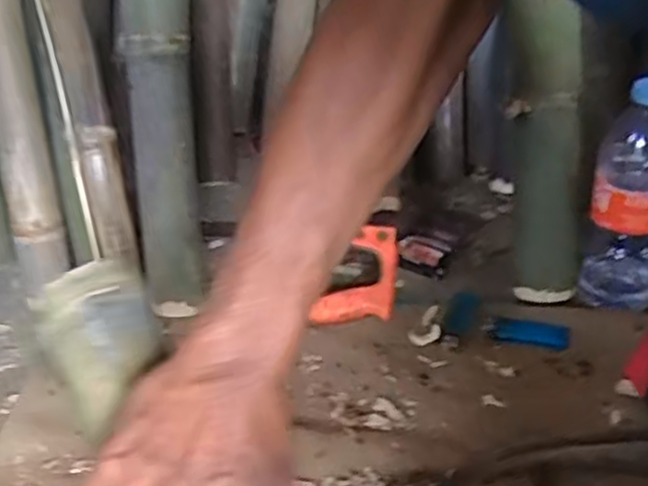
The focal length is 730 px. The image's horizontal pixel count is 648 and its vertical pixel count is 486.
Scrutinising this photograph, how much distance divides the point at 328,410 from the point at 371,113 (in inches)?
15.00

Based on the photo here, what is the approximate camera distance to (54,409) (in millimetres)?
679

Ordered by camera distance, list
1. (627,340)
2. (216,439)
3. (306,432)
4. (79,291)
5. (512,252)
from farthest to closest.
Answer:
(512,252) → (627,340) → (306,432) → (79,291) → (216,439)

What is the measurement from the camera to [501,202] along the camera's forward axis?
941 millimetres

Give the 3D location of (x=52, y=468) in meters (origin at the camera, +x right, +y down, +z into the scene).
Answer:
(-0.239, 0.199, 0.624)

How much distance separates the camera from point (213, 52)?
1017 mm

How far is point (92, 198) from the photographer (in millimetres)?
737

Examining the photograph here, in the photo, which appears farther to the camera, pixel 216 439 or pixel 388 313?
pixel 388 313

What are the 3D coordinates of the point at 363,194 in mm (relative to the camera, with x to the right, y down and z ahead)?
(19, -24, 375)

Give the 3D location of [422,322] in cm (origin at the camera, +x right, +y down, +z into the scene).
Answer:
(10.0, 8.2, 76.2)

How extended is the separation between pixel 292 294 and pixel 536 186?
0.455 m

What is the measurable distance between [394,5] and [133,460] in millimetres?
246

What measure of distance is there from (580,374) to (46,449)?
0.493 metres

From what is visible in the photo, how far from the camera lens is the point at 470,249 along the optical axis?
34.41 inches

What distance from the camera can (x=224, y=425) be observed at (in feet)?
1.127

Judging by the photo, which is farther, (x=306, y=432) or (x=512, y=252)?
(x=512, y=252)

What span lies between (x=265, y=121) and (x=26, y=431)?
60.8cm

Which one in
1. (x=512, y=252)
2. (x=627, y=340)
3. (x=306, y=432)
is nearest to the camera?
(x=306, y=432)

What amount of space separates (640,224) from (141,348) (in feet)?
1.641

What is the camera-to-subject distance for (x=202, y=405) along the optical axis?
1.133 ft

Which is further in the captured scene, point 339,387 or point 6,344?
point 6,344

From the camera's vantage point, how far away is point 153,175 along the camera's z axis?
734 mm

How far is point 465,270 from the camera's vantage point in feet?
2.746
